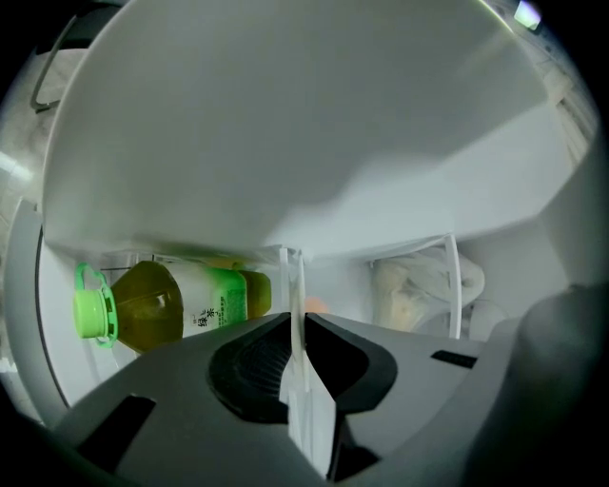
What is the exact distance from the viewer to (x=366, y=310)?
0.38 metres

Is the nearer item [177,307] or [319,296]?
[177,307]

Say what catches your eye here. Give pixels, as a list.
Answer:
- bright green cap (88,314)

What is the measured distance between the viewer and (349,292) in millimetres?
390

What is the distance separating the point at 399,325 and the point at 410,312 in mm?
46

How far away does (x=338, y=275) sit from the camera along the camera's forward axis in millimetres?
400

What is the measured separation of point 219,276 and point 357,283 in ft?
1.20

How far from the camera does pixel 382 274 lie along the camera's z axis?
1.096 feet

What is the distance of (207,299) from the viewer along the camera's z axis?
0.11 meters

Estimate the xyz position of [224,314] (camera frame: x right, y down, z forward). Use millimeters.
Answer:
(-77, 71, 124)

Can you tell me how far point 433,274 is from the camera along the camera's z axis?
22.9 cm

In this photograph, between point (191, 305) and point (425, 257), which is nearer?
point (191, 305)

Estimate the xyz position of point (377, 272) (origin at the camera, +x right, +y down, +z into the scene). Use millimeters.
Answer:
(202, 80, 357)

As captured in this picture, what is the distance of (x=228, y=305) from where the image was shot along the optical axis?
0.14m

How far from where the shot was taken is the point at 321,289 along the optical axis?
15.58 inches

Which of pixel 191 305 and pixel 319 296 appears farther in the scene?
pixel 319 296

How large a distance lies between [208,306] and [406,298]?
36.3 cm

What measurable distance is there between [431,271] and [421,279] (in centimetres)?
3.0
